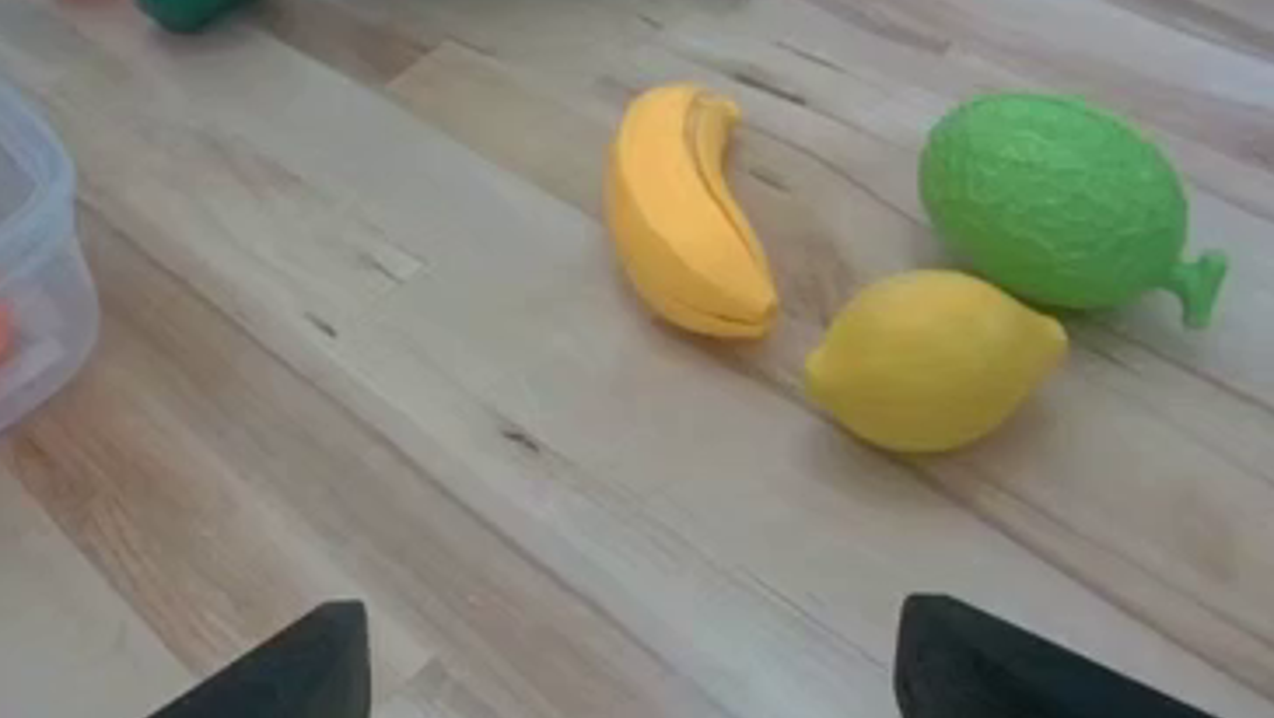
- Suppose a detector swapped the horizontal pixel positions of the lemon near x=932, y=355 and the banana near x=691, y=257, with x growing rightward. Would the x-value it gives the lemon be too large or too small?
= too small
- If this photo were rotated a quarter turn clockwise, would the banana end up above or below the lemon?
= above
- Pushing it toward the image centre, which direction does the lime-green fruit near x=1051, y=187 go: right or left?
= left
- For a grab at the centre of this view, which way should the robot correct to get the lime-green fruit near x=1051, y=187, right or left?
= right
- If you slide a card upward over the picture from the bottom, which of the lemon or the lime-green fruit near x=1051, y=187 disappears sooner?
= the lemon
